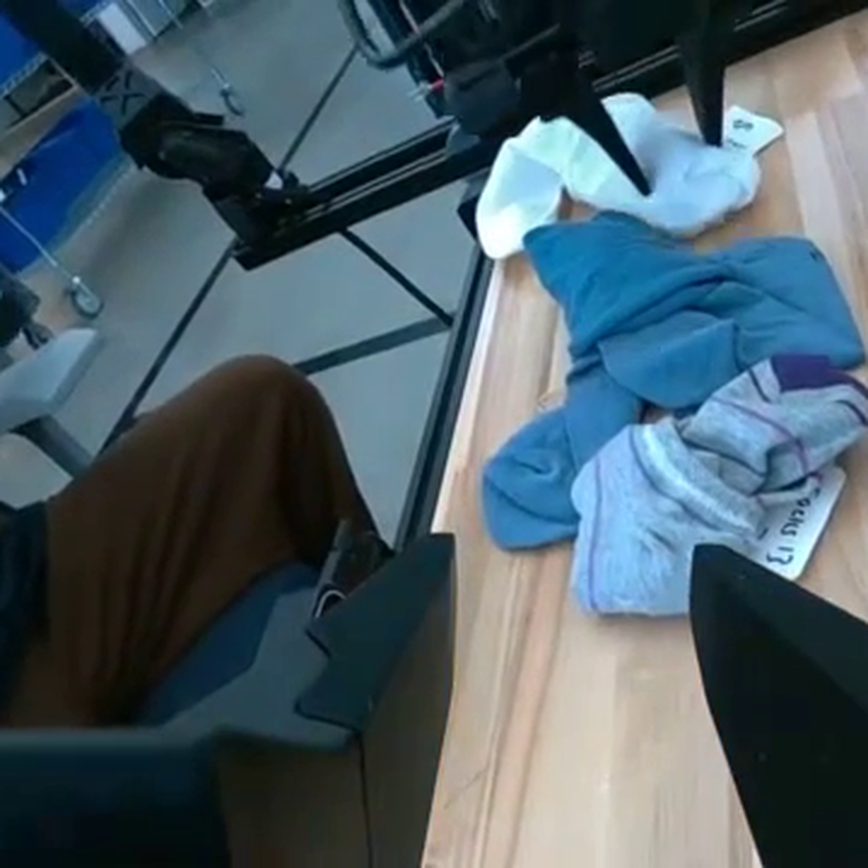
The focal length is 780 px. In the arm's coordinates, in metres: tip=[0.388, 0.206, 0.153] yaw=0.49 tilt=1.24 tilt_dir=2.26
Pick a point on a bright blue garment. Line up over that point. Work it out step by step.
Bright blue garment: pixel (681, 314)
Going straight down, the gripper lands: below the picture
Gap right in the picture ≈ 0.004 m
Gap up in the picture ≈ 0.229 m
Picture right, in the arm's axes = (cos(yaw), sin(yaw)) = (cos(0.49), sin(0.49)) = (0.882, 0.471)
Picture up, in the arm's axes = (-sin(yaw), cos(yaw)) = (-0.471, 0.882)
Move = gap right * picture right + gap up * picture up = 0.004 * (0.882, 0.471) + 0.229 * (-0.471, 0.882) = (-0.104, 0.204) m
Target = tip + move = (0.388, 0.206) + (-0.104, 0.204) = (0.284, 0.410) m
Length of the move = sqrt((-0.104)^2 + 0.204^2) = 0.229 m
Lined up to begin with (within 0.02 m)? 0.229 >= 0.02, so no
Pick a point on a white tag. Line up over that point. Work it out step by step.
White tag: pixel (794, 526)
Going straight down, the gripper lands: below the picture
Gap right in the picture ≈ 0.019 m
Gap up in the picture ≈ 0.111 m
Picture right, in the arm's axes = (cos(yaw), sin(yaw)) = (cos(0.49), sin(0.49)) = (0.882, 0.471)
Picture up, in the arm's axes = (-sin(yaw), cos(yaw)) = (-0.471, 0.882)
Move = gap right * picture right + gap up * picture up = 0.019 * (0.882, 0.471) + 0.111 * (-0.471, 0.882) = (-0.036, 0.107) m
Target = tip + move = (0.388, 0.206) + (-0.036, 0.107) = (0.352, 0.313) m
Length of the move = sqrt((-0.036)^2 + 0.107^2) = 0.113 m
Lined up to begin with (within 0.02 m)? 0.113 >= 0.02, so no
